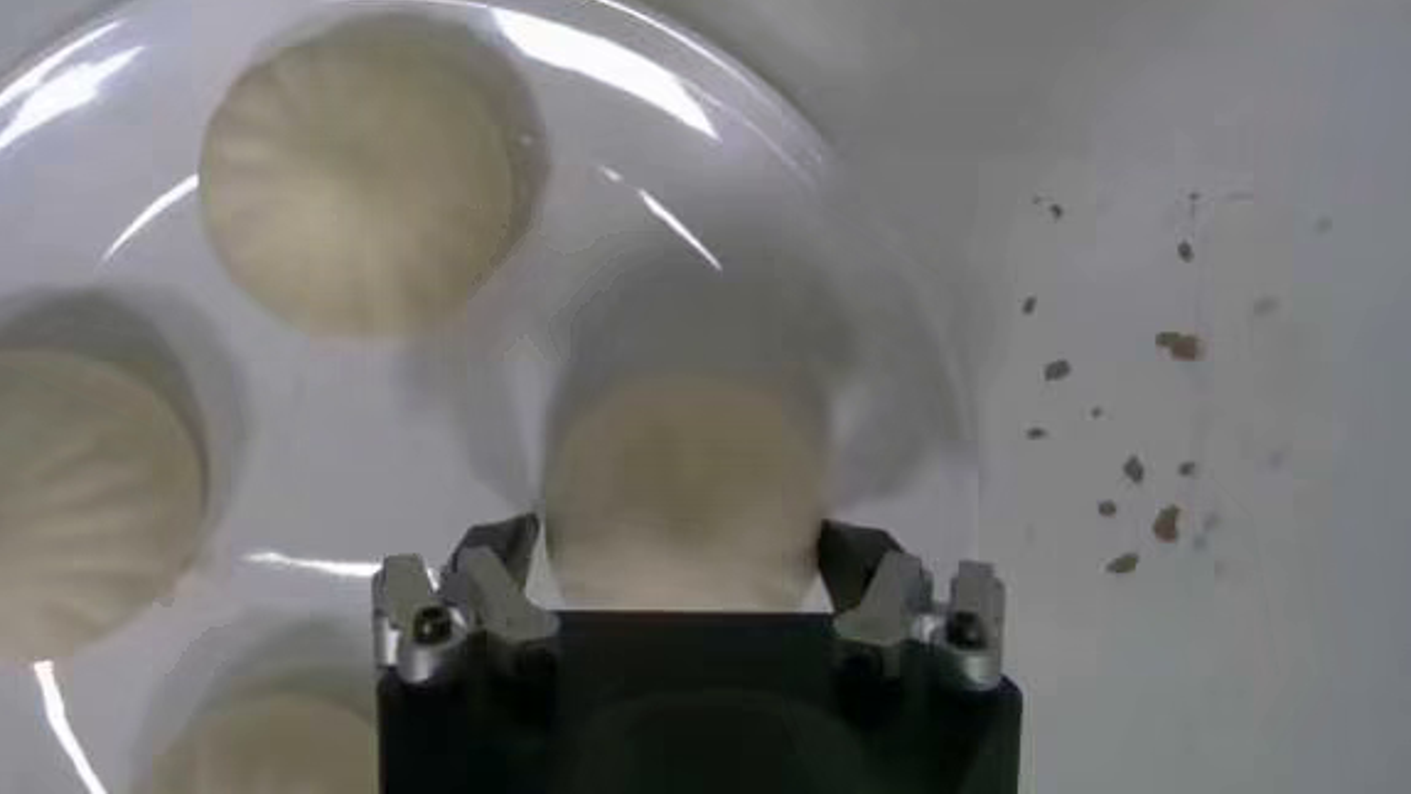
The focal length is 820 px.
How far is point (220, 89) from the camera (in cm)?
22.0
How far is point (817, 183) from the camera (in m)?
0.226
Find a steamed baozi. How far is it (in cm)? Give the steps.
Location: (20, 475)
Edges: (20, 352), (20, 660)
Span in pixels = 660 - 352 = 308 px
True span: about 7.3 cm
Distance = focal length * true span / span in pixels = 820 * 7.3 / 308 = 19.4 cm
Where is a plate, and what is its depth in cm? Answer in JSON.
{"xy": [704, 259], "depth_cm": 23.5}
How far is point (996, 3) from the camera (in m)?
0.252
